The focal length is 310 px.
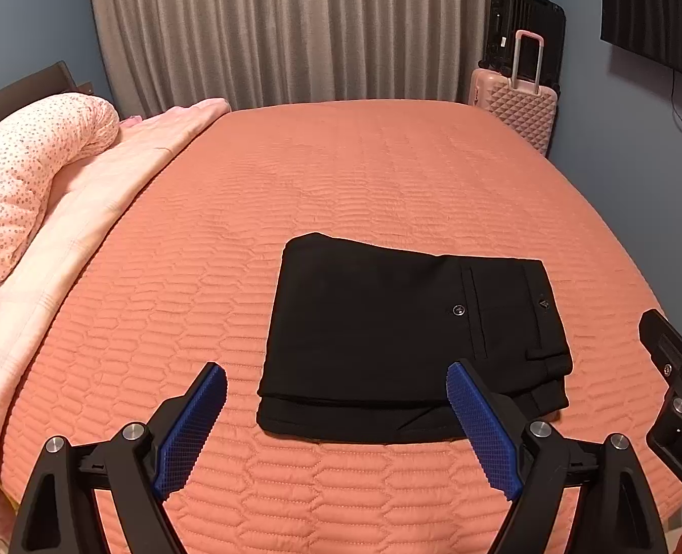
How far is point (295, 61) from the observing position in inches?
50.57

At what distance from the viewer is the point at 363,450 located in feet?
0.854

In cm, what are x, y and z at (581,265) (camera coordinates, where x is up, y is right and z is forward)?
(2.2, 41.3, 42.1)

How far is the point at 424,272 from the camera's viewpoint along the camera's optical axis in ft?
1.245

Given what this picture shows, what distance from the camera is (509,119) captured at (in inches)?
45.90

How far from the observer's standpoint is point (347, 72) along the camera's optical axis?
1357mm

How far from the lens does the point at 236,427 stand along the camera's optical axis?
27.8 centimetres

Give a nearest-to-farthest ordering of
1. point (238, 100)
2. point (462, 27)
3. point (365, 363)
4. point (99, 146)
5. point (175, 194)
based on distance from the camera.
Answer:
point (365, 363)
point (175, 194)
point (99, 146)
point (462, 27)
point (238, 100)

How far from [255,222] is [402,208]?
10.22 inches

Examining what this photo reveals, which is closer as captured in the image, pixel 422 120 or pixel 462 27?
pixel 422 120

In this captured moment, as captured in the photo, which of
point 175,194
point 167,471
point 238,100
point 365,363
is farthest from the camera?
point 238,100

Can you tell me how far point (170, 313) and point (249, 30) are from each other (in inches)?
60.34

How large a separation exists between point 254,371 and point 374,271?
184mm

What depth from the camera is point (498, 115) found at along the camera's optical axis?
1164 mm

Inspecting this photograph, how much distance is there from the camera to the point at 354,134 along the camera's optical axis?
80.9 cm

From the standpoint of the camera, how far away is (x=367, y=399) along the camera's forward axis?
0.882 ft

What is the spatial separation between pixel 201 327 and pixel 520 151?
0.913 meters

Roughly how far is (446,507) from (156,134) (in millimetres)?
1194

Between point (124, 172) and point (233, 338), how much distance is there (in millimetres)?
656

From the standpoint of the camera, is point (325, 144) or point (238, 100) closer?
point (325, 144)

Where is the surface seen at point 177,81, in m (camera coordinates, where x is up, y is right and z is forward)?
(1.107, -0.913, 1.330)

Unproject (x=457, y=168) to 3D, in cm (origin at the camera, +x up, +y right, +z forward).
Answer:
(24.8, 26.7, 65.3)

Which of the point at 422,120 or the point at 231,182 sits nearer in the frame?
the point at 231,182
